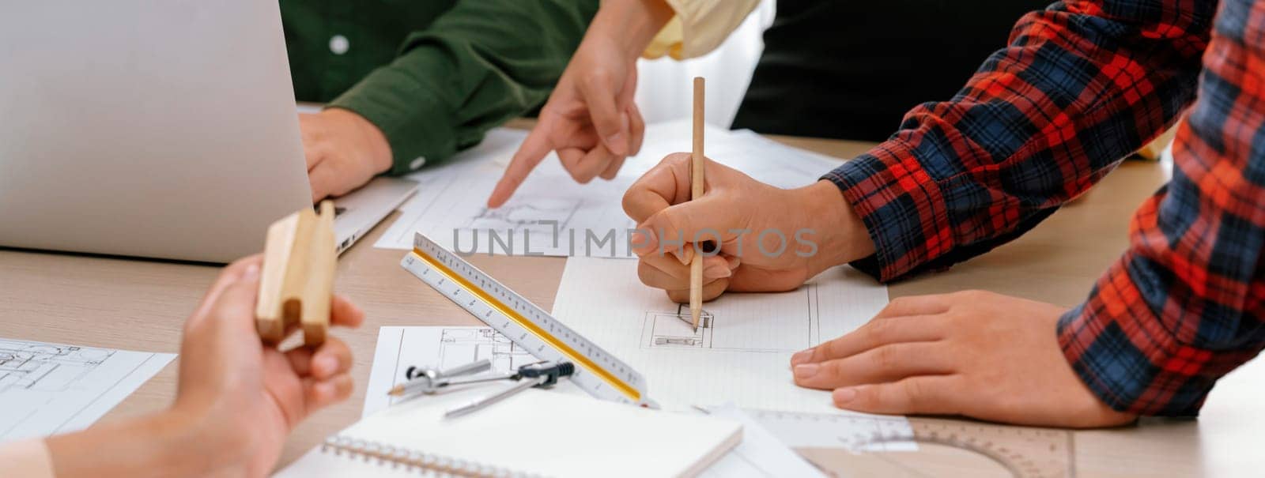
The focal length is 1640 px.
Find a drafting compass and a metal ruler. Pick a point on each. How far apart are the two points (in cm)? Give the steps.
Drafting compass: pixel (473, 376), depth ~ 94.2 cm
Metal ruler: pixel (524, 324), depth ~ 102.8 cm
Difference across the image ~ 3.5 cm
Depth difference = 102.8 - 94.2 = 8.6 cm
Straight-line distance = sqrt(difference across the image**2 + depth difference**2) = sqrt(3.5**2 + 8.6**2) = 9.3 cm
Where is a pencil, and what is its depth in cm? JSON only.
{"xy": [697, 195], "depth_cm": 107.1}
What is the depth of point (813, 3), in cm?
150.2
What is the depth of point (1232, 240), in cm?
84.5
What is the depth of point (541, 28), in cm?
146.0
